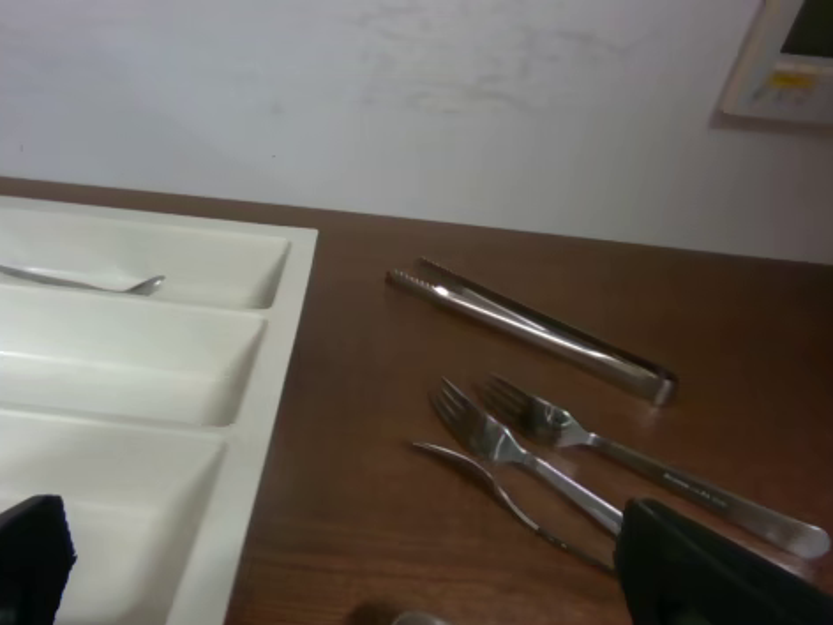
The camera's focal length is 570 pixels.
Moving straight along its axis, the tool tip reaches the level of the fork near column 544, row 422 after 21.5 cm.
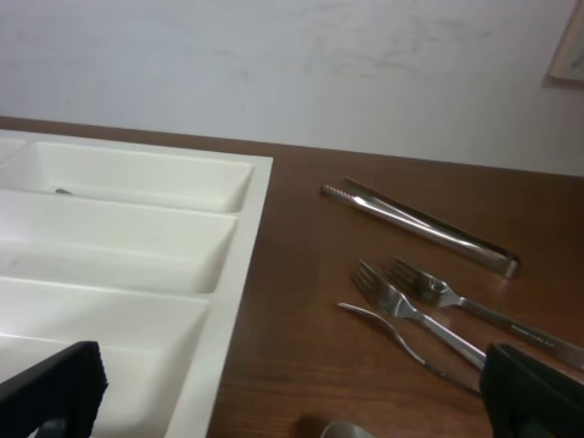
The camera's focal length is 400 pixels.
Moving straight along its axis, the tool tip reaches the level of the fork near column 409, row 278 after 23.4 cm.
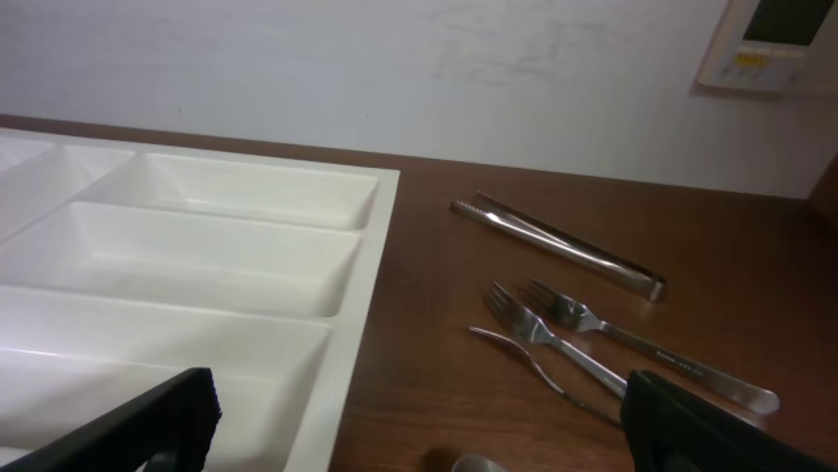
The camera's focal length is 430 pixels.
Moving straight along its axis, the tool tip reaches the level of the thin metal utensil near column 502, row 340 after 19.0 cm.
